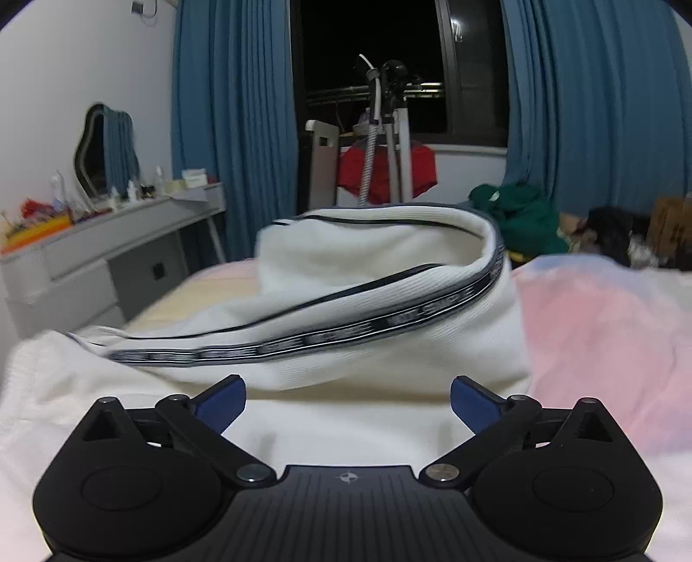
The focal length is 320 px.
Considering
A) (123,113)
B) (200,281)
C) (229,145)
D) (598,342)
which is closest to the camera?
(598,342)

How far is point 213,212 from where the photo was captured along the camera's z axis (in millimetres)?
1572

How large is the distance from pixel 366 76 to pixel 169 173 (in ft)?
4.568

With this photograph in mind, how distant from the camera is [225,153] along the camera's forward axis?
5.312 feet

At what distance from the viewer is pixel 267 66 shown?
1377 millimetres

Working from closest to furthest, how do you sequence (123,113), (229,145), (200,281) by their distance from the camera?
1. (200,281)
2. (123,113)
3. (229,145)

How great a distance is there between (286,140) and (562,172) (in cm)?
144.8

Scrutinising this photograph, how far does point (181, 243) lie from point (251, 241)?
49.9cm

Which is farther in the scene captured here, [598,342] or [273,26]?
[273,26]

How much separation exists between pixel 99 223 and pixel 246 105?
1.041 metres

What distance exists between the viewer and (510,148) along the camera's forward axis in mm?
1343

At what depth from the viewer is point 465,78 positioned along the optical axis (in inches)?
55.07

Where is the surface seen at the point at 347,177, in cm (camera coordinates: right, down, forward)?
(-2.2, -46.8, 120.9)

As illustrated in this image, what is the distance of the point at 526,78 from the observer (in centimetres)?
110.8

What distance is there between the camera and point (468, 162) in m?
1.472

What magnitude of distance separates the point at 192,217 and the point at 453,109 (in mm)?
1465

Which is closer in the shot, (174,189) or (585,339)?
(585,339)

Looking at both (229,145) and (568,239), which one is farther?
(229,145)

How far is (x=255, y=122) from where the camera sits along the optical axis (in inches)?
59.89

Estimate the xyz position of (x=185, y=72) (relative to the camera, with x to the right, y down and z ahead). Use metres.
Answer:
(-1.033, -1.377, 1.436)

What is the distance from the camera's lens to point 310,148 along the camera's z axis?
32.59 inches

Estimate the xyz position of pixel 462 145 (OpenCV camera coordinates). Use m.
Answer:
(0.555, -0.774, 1.466)

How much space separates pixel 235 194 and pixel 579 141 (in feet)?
6.251
